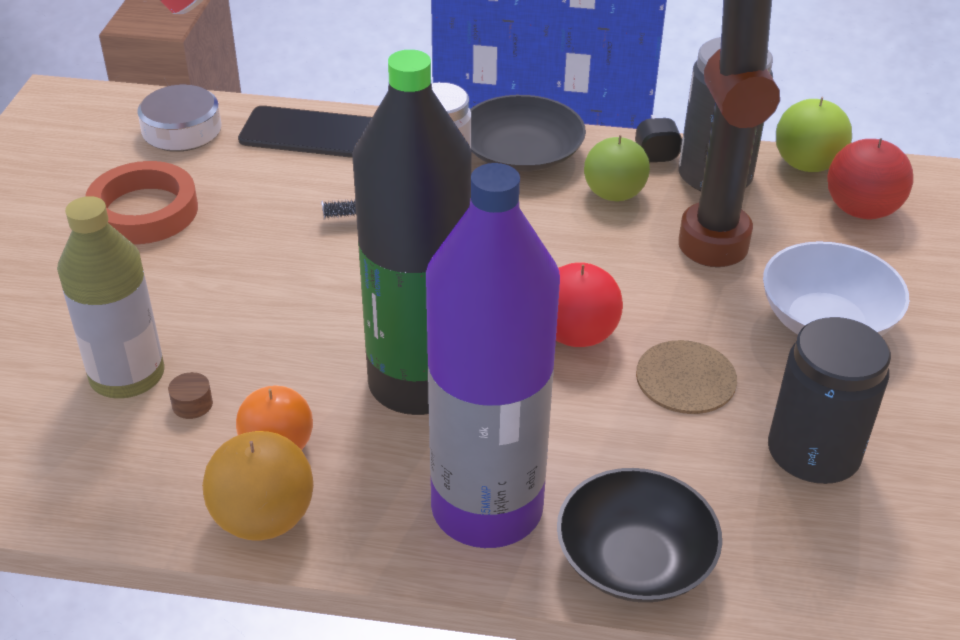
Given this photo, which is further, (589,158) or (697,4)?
(697,4)

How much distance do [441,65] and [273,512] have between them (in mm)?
1627

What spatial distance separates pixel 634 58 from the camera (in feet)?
7.63

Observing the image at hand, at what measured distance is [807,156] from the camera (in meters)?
1.27

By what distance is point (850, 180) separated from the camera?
1.20 meters

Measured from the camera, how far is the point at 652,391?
3.468 feet

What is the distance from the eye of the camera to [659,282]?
1170 millimetres

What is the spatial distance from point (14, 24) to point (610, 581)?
2671 mm

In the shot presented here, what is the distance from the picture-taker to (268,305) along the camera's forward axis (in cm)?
113.9

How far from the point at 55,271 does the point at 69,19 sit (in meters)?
2.15

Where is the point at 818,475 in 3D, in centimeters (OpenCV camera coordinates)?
(26.6, 12.2, 97.5)

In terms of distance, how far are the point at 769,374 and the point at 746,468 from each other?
0.11m

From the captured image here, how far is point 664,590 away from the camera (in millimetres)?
901

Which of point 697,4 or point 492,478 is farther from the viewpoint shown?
point 697,4

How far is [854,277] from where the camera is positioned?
1.15 m

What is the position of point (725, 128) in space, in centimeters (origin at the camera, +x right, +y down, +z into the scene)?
(21.7, -16.9, 109.8)

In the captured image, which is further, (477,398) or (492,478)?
(492,478)

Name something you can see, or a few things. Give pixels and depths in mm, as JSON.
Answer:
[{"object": "charger", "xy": [659, 139], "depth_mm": 1293}, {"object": "phone", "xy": [303, 130], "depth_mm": 1337}]
